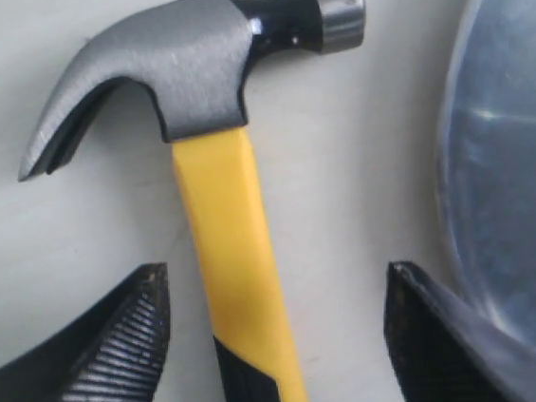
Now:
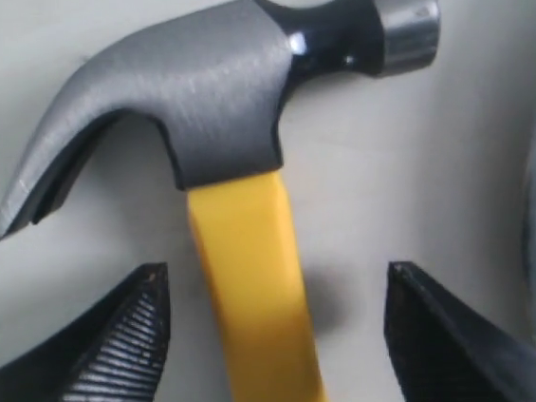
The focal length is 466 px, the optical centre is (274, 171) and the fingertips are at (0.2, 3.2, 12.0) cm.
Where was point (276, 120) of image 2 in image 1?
[241, 86]
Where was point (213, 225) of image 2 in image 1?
[194, 171]
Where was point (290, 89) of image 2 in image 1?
[253, 63]
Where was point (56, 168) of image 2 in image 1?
[69, 124]
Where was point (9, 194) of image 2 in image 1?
[32, 142]
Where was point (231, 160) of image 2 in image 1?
[206, 117]
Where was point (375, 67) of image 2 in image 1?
[317, 45]
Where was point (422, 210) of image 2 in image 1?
[362, 166]
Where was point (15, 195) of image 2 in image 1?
[36, 143]
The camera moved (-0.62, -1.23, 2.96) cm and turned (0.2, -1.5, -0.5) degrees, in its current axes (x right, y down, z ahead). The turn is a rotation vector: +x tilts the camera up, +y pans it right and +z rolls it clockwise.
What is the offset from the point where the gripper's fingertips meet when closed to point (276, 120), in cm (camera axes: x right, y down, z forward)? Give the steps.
Same point in image 1: (241, 86)
Lens distortion: small
With the camera's turn undone = (241, 86) rotated by (-0.2, 1.5, 0.5) degrees = (254, 88)
Shift in y = 88 - 120 = -32 px
Pixels from centre = 88 - 171 = -83 px
Depth = (focal length * move down - pixels from centre * move ahead) / shift = (466 * (-1.23) - (-83) * 2.96) / (-32) = (-573.18 - (-245.68)) / (-32) = -327.5 / (-32) = 10.2 cm
Right of the camera = (x - centre x) * depth / focal length = (276 - 274) * 10.2 / 466 = 0.0 cm
Down from the camera = (y - centre y) * depth / focal length = (120 - 171) * 10.2 / 466 = -1.1 cm
Offset = (right, down, depth) - fingertips = (0.0, -1.1, 10.2) - (0.2, 3.2, 12.0) = (-0.2, -4.3, -1.8) cm
Is that point where the fingertips would close? no
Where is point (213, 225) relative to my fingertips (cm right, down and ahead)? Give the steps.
Same point in image 1: (194, 171)
Lens distortion: small
With the camera's turn undone = (194, 171) rotated by (-0.2, 1.5, 0.5) degrees = (207, 172)
Shift in y = 172 - 225 = -53 px
Pixels from centre = 172 - 171 = 1 px
Depth = (focal length * move down - pixels from centre * move ahead) / shift = (466 * (-1.23) - 1 * 2.96) / (-53) = (-573.18 - 2.96) / (-53) = -576.14 / (-53) = 10.9 cm
Right of the camera = (x - centre x) * depth / focal length = (213 - 274) * 10.9 / 466 = -1.4 cm
Down from the camera = (y - centre y) * depth / focal length = (225 - 171) * 10.9 / 466 = 1.3 cm
Offset = (right, down, depth) - fingertips = (-1.4, 1.3, 10.9) - (0.2, 3.2, 12.0) = (-1.6, -1.9, -1.1) cm
Is that point where the fingertips would close? no
